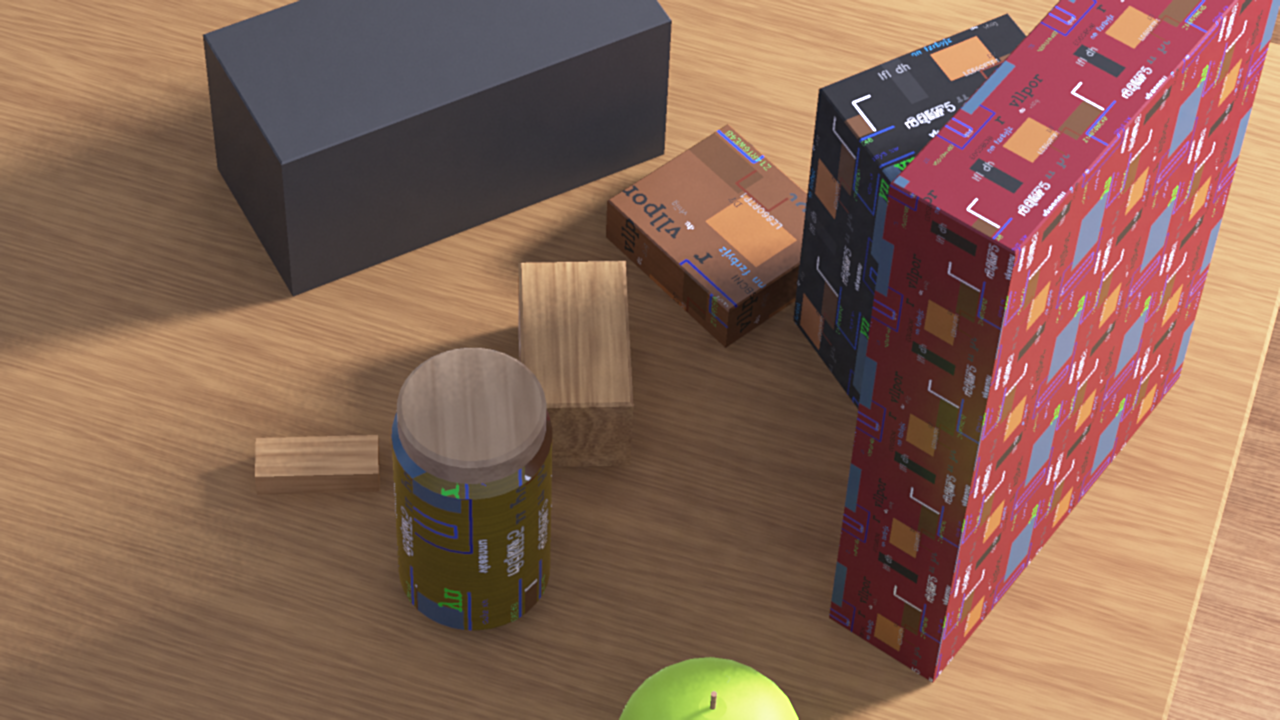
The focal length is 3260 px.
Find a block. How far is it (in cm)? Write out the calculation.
Location: (580, 357)
Edges: (572, 262), (578, 465)
Apparent size = sqrt((578 - 572)**2 + (465 - 262)**2) = 203 px
Physical size ~ 9.1 cm
Depth = focal length * physical size / apparent size = 3260 * 9.1 / 203 = 146.1 cm
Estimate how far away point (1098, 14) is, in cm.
122.4
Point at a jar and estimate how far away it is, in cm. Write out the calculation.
Location: (472, 488)
Edges: (394, 489), (551, 489)
Apparent size = 551 - 394 = 157 px
Physical size ~ 6.4 cm
Depth = focal length * physical size / apparent size = 3260 * 6.4 / 157 = 132.9 cm
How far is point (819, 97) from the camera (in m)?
1.375
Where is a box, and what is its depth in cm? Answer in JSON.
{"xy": [1035, 302], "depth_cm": 120.8}
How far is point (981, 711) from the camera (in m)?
1.375
